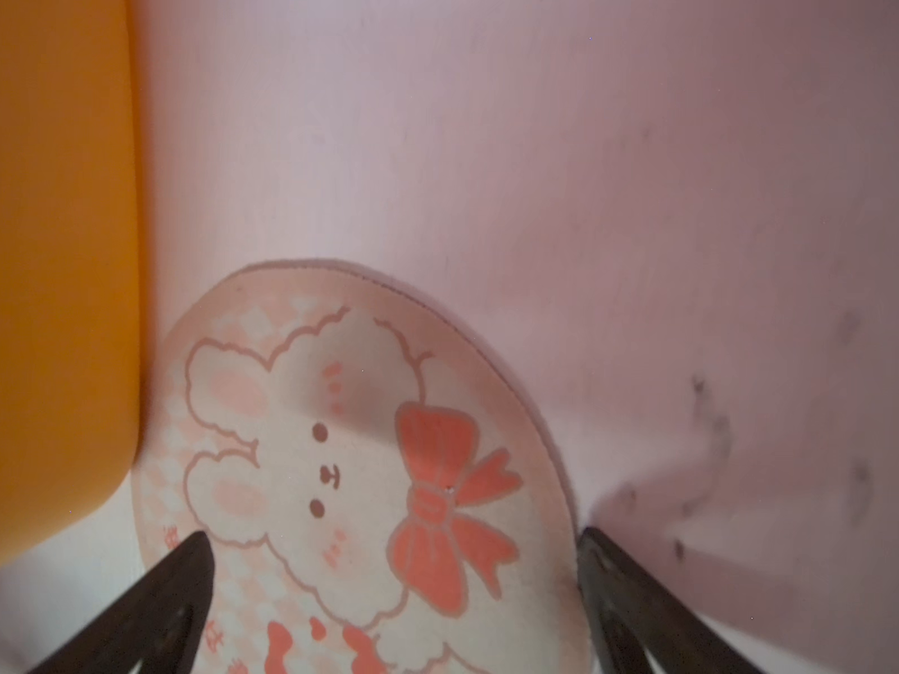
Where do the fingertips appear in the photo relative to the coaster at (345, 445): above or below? Below
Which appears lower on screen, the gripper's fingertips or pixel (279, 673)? Pixel (279, 673)
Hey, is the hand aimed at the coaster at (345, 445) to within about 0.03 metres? Yes
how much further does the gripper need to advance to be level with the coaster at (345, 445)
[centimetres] Approximately 3.1 centimetres
